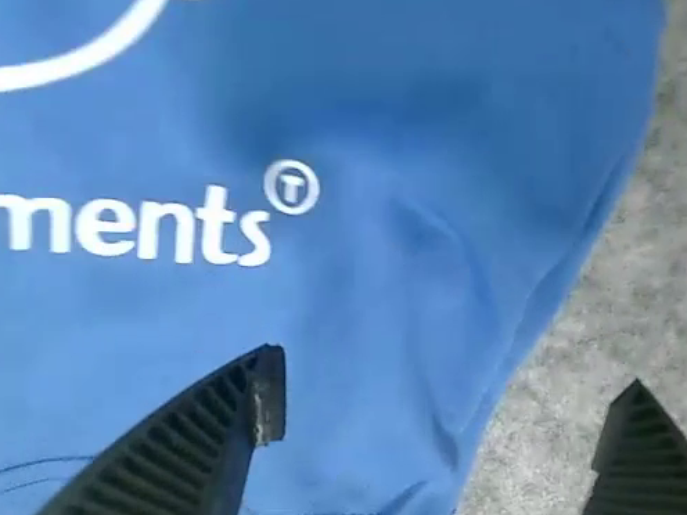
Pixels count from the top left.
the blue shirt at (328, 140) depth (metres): 0.141
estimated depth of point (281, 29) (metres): 0.136
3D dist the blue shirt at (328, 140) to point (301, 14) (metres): 0.027
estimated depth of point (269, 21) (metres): 0.136
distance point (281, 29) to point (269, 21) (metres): 0.003
